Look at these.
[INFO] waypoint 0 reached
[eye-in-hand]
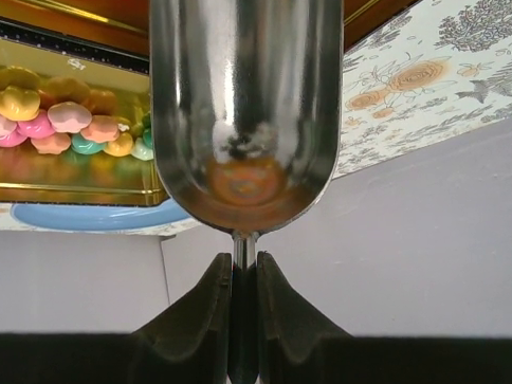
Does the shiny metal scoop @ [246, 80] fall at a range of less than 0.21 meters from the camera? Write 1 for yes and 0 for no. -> 1
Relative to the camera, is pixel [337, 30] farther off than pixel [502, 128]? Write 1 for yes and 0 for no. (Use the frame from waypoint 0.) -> 0
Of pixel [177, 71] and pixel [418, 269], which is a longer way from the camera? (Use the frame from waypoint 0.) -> Of pixel [177, 71] and pixel [418, 269], the one farther from the camera is pixel [418, 269].
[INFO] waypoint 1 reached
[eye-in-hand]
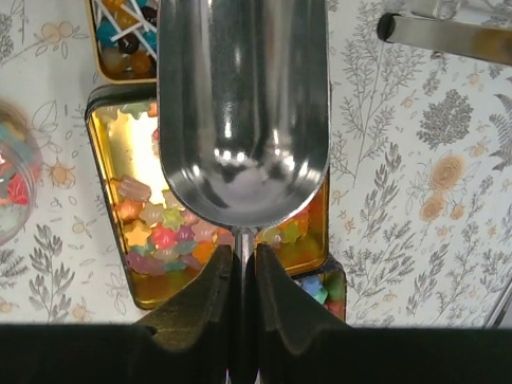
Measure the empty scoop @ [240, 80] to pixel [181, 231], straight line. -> The actual distance between the empty scoop @ [240, 80] and pixel [181, 231] is close to 0.24 meters.
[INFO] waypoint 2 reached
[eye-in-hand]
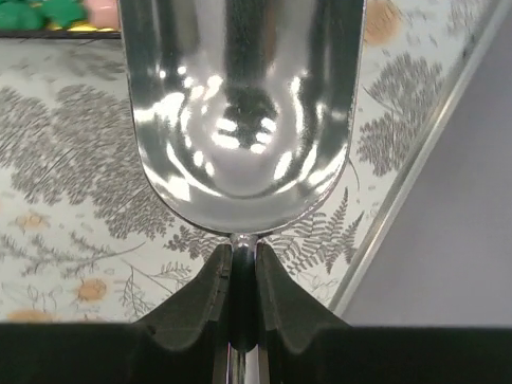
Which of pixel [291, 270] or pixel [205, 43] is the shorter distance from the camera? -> Of pixel [291, 270] and pixel [205, 43], the one in front from the camera's view is pixel [205, 43].
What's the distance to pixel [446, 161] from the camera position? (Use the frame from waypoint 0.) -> The depth of pixel [446, 161] is 0.49 meters.
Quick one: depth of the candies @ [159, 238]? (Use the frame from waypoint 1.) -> The candies @ [159, 238] appears at a camera distance of 0.35 meters.
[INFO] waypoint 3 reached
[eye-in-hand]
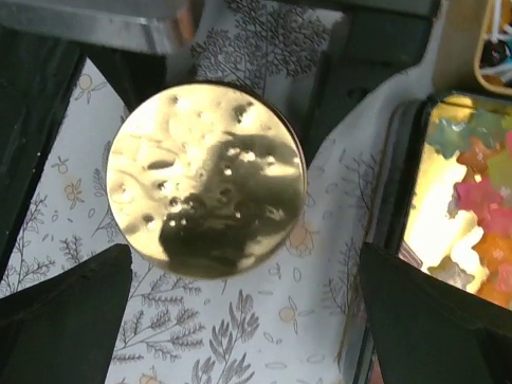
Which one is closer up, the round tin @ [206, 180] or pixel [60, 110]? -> For the round tin @ [206, 180] versus pixel [60, 110], closer to the camera is the round tin @ [206, 180].
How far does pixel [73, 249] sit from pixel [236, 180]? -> As the crow flies, pixel [236, 180] to pixel [73, 249] is 0.14 meters.
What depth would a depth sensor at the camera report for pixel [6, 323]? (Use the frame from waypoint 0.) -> The camera sees pixel [6, 323] at a depth of 0.54 meters.
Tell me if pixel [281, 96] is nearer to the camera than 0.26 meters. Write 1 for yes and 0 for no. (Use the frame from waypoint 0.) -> 1
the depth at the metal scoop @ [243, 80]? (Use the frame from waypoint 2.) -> The metal scoop @ [243, 80] appears at a camera distance of 0.13 meters.
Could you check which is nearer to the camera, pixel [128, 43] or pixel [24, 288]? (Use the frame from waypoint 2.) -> Comparing pixel [128, 43] and pixel [24, 288], the smaller distance from the camera belongs to pixel [128, 43].
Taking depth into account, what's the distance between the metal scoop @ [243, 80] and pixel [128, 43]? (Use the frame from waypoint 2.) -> The 3D distance between the metal scoop @ [243, 80] and pixel [128, 43] comes to 0.04 meters.
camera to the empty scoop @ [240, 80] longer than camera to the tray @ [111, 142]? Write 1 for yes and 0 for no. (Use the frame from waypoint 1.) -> 0
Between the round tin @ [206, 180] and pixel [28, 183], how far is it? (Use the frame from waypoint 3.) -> The 3D distance between pixel [28, 183] and the round tin @ [206, 180] comes to 0.14 meters.
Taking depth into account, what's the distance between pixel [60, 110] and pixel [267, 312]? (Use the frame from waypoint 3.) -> As the crow flies, pixel [60, 110] to pixel [267, 312] is 0.17 meters.
